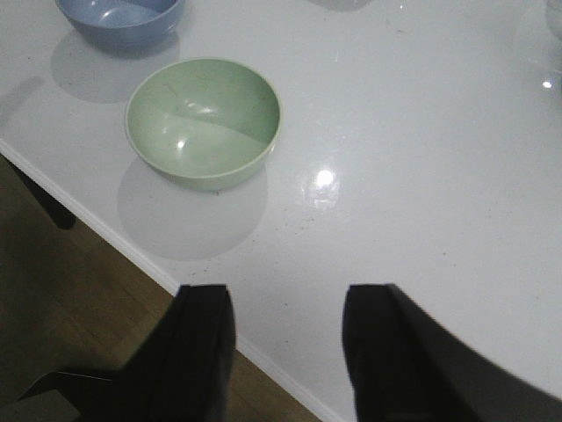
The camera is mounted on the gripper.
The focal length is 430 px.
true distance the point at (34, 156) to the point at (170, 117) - 13 centimeters
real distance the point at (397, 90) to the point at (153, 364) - 45 centimeters
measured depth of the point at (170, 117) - 42 centimeters
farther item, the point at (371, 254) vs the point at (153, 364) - the point at (371, 254)
